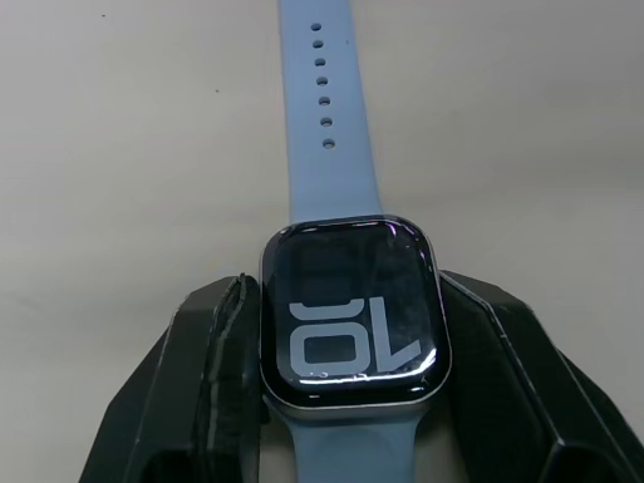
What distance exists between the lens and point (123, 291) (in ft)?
0.353

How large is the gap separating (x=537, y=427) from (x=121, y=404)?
5.1 cm

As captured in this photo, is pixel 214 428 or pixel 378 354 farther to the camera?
pixel 378 354

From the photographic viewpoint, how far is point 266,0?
15.3 centimetres

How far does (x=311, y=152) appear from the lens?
0.118 m

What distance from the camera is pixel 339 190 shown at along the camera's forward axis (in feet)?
0.370

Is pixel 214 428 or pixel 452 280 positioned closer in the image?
pixel 214 428

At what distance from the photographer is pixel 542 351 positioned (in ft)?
0.220

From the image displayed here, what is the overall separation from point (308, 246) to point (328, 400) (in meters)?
0.029

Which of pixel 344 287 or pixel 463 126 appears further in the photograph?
pixel 463 126

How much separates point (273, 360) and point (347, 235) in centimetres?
2.8

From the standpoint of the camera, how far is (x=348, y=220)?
0.098 m

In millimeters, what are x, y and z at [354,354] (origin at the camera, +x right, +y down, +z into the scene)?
(5, 19, 84)

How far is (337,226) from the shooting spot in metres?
0.097

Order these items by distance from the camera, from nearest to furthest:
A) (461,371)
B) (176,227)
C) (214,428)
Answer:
(214,428), (461,371), (176,227)

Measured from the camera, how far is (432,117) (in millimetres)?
133

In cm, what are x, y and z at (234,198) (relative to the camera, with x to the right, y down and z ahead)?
(-2.1, -1.0, 11.8)

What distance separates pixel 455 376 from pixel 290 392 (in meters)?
0.028

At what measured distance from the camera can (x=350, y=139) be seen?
12.0 centimetres

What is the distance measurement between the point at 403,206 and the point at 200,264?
0.162ft

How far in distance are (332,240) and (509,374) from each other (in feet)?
0.136

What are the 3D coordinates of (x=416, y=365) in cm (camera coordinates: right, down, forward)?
(1.5, 2.0, 8.1)

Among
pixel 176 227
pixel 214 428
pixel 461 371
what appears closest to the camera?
pixel 214 428
